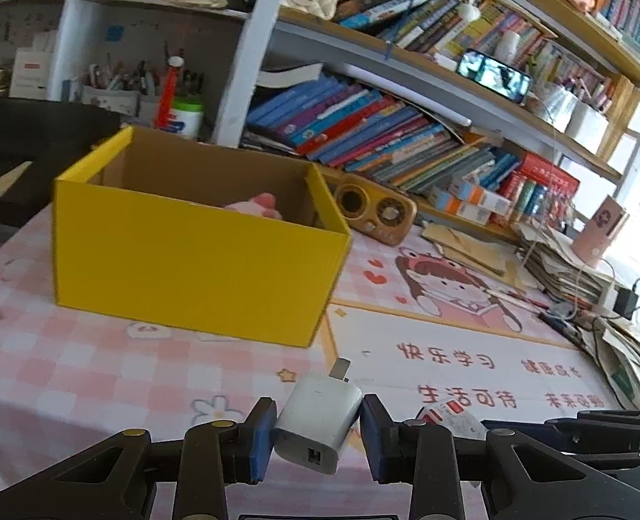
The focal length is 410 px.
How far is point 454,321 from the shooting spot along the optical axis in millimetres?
526

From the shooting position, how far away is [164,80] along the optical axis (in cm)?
82.4

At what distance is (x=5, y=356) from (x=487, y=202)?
3.027 feet

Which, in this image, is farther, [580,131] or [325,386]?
[580,131]

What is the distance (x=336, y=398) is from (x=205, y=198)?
41.6 centimetres

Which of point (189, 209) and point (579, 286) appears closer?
point (189, 209)

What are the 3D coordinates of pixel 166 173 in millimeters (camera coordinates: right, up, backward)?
(-190, 112, -476)

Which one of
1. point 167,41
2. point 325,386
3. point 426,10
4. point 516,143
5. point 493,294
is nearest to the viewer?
point 325,386

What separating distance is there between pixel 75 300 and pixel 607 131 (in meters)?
1.171

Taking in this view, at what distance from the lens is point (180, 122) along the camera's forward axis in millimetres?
760

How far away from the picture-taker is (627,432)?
14.9cm

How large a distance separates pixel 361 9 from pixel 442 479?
82.6cm

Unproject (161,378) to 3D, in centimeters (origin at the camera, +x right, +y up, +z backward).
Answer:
(-12.1, -8.8, -28.5)

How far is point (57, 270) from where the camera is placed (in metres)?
0.291

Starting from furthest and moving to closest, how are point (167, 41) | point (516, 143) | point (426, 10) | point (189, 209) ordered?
point (516, 143)
point (167, 41)
point (426, 10)
point (189, 209)

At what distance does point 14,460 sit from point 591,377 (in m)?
0.738

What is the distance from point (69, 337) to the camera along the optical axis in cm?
28.3

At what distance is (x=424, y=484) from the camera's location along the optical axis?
67mm

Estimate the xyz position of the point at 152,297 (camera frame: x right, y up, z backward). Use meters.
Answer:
(-0.140, -0.029, -0.320)

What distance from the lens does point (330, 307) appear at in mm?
453

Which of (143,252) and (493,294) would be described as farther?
(493,294)

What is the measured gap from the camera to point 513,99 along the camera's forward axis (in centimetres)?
74.9

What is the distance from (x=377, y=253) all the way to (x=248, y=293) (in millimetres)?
341
